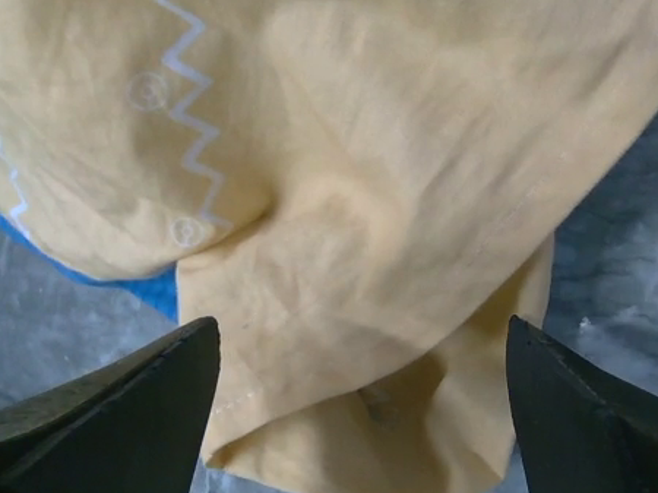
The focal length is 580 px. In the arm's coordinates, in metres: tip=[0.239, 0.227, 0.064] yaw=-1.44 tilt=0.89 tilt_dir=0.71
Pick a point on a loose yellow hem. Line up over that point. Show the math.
Loose yellow hem: pixel (383, 414)
Spot straight below the gripper: (385, 324)
Gap right in the picture ≈ -0.024 m
Gap up in the picture ≈ -0.044 m
Picture right, in the arm's axes = (cos(yaw), sin(yaw)) = (cos(-1.44), sin(-1.44)) = (0.130, -0.991)
Picture up, in the arm's axes = (-sin(yaw), cos(yaw)) = (0.991, 0.130)
Move = gap right × picture right + gap up × picture up = -0.024 × (0.130, -0.991) + (-0.044) × (0.991, 0.130) = (-0.047, 0.018) m
New position = tip + move = (0.239, 0.227) + (-0.047, 0.018) = (0.192, 0.245) m
Distance to move = √((-0.047)² + 0.018²) = 0.050 m
Lined up before moving (within 0.02 m)? 0.050 ≥ 0.02, so no
